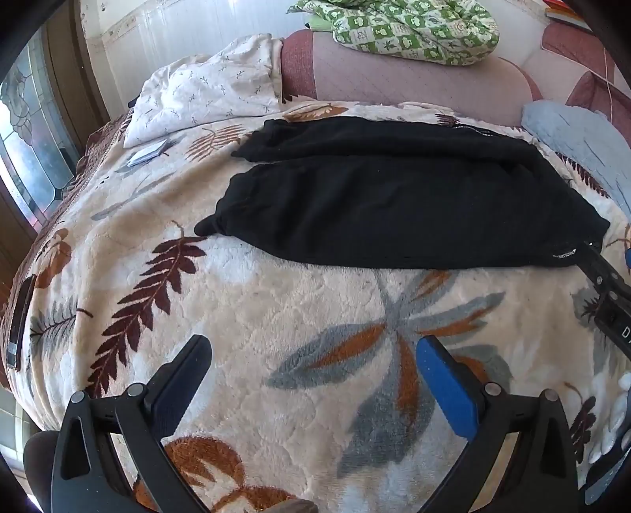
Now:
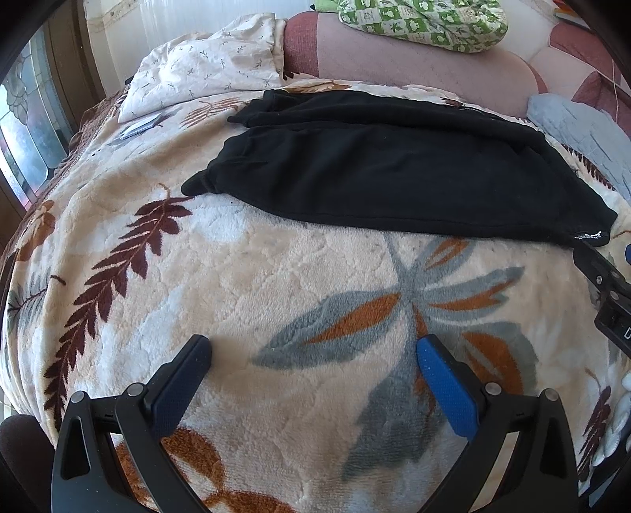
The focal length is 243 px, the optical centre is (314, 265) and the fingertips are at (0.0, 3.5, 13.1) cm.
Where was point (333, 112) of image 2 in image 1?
[329, 146]
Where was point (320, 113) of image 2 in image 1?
[317, 147]
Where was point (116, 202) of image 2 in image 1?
[133, 239]
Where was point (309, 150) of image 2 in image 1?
[308, 189]
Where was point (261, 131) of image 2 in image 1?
[263, 171]
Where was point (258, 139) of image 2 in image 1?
[261, 180]
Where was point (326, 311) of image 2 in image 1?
[323, 341]
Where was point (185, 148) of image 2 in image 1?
[194, 184]
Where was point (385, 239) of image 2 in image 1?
[375, 276]
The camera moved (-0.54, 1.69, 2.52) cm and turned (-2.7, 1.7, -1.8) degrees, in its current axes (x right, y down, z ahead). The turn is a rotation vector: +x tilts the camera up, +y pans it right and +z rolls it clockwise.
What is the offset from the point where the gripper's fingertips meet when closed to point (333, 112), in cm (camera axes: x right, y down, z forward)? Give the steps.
Same point in image 1: (329, 146)
Lens distortion: too large to triangulate
Depth ≈ 23.0 cm
Right of the camera ≈ 2.1 cm
Down from the camera ≈ -17.0 cm
From the fingertips = (right, down, depth) - fingertips = (2.1, -17.0, 23.0) - (0.0, 3.5, 13.1) = (2.1, -20.5, 9.9) cm
Would the fingertips close on that exact spot? no
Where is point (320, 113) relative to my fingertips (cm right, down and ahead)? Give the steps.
Same point in image 1: (317, 147)
Lens distortion: too large to triangulate
Depth ≈ 23.1 cm
Right of the camera ≈ 0.7 cm
Down from the camera ≈ -16.9 cm
From the fingertips = (right, down, depth) - fingertips = (0.7, -16.9, 23.1) - (0.0, 3.5, 13.1) = (0.7, -20.4, 10.0) cm
Would the fingertips close on that exact spot? no
